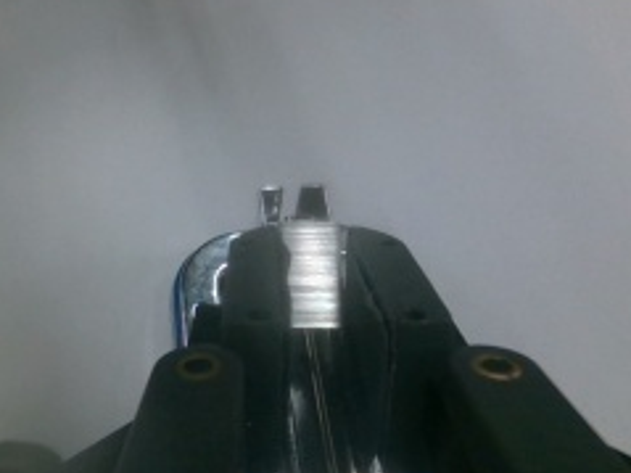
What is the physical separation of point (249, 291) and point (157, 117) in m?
0.12

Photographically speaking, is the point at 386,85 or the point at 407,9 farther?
the point at 407,9

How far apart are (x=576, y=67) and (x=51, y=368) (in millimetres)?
199

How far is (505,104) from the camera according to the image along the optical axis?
20.1cm

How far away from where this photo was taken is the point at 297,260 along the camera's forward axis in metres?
0.10

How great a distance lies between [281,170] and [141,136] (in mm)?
46

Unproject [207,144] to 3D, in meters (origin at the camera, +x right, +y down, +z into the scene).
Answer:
(-0.034, -0.029, 0.179)

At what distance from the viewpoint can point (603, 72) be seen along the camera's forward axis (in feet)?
0.70

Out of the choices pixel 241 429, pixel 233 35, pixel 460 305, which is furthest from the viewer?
pixel 233 35

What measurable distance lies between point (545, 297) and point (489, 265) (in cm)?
1.7

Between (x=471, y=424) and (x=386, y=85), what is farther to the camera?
(x=386, y=85)

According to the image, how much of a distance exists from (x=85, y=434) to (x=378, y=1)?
0.18 m

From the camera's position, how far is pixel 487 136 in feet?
0.63

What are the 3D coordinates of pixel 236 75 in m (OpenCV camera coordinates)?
(-0.027, -0.055, 0.195)

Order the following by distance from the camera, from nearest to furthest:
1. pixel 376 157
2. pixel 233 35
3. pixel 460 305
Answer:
pixel 460 305, pixel 376 157, pixel 233 35

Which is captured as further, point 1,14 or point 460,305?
point 1,14

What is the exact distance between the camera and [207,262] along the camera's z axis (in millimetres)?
124

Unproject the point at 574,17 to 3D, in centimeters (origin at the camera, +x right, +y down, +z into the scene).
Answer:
(9.8, -8.3, 22.8)

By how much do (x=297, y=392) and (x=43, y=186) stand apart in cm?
11.5

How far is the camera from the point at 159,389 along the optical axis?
0.07m

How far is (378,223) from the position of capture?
171 mm

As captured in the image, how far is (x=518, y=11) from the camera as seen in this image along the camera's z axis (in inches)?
8.93

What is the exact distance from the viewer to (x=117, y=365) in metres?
0.14
